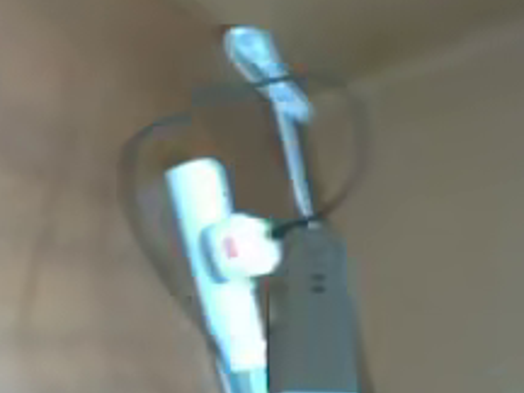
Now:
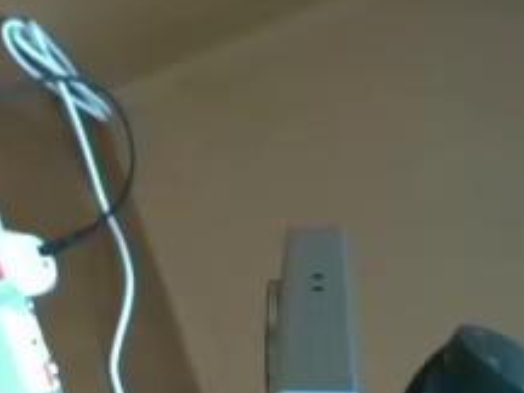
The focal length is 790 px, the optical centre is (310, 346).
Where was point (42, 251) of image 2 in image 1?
[269, 235]
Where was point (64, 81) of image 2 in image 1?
[277, 85]
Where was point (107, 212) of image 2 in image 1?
[306, 210]
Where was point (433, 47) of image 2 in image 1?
out of view
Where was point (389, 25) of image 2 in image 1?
out of view
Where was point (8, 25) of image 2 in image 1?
[232, 33]
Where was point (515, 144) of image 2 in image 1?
out of view
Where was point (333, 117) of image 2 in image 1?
out of view
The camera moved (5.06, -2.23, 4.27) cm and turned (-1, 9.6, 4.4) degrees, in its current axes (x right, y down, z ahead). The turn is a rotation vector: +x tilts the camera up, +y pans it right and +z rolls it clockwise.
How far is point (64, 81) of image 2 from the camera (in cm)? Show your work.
Match in image 1: (277, 85)
Lens distortion: small
Without the rotation = (277, 85) rotated by (1, -9.6, -4.4) degrees = (120, 72)
Parallax in x = 120 − 64 = 56 px
Pixels from centre = 120 − 310 = -190 px
Depth = (focal length × move right − pixels from centre × move ahead) / parallax = (790 × 5.06 − (-190) × 4.27) / 56 = (3997.4 − (-811.3)) / 56 = 4808.7 / 56 = 85.9 cm
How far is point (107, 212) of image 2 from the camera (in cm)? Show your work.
Match in image 1: (306, 210)
Lens distortion: small
Without the rotation = (306, 210) rotated by (1, -9.6, -4.4) degrees = (161, 199)
Parallax in x = 161 − 107 = 54 px
Pixels from centre = 161 − 310 = -149 px
Depth = (focal length × move right − pixels from centre × move ahead) / parallax = (790 × 5.06 − (-149) × 4.27) / 54 = (3997.4 − (-636.23)) / 54 = 4633.63 / 54 = 85.8 cm
